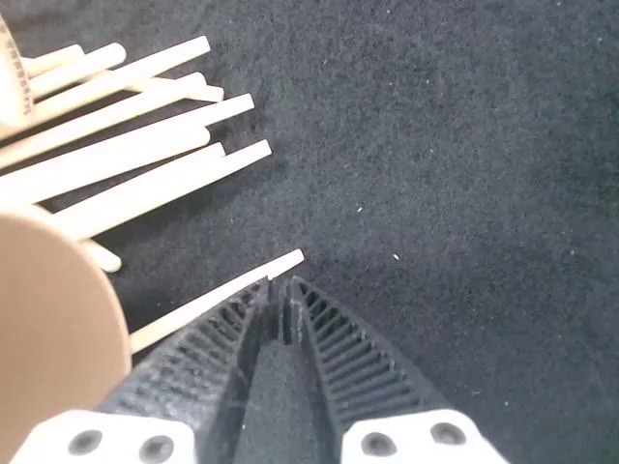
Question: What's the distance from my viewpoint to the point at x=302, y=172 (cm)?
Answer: 15

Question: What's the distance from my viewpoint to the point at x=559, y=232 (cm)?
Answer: 14

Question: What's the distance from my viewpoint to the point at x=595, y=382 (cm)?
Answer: 14

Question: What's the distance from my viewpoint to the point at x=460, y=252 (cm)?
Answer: 14

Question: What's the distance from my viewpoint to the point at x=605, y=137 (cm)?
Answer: 14

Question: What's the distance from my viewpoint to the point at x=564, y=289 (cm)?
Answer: 14

